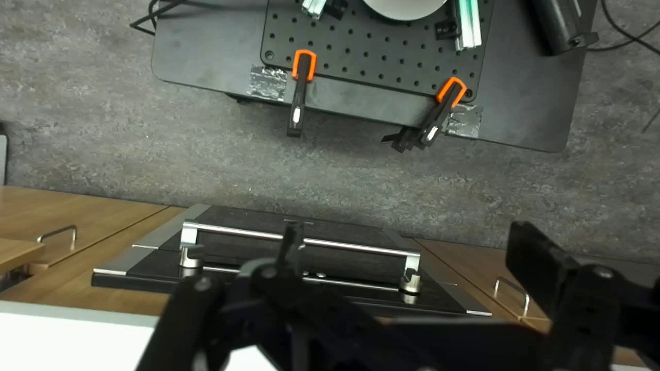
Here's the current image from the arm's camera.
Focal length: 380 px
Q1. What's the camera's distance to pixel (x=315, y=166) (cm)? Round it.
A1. That's 129 cm.

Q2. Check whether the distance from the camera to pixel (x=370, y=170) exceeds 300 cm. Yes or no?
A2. no

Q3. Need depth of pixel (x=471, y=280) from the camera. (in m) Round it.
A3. Roughly 0.81 m from the viewpoint.

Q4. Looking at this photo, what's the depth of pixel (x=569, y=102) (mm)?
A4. Looks like 559 mm.

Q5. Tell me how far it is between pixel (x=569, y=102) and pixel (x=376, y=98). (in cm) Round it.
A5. 29 cm or so.

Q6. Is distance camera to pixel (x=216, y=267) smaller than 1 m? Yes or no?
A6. yes

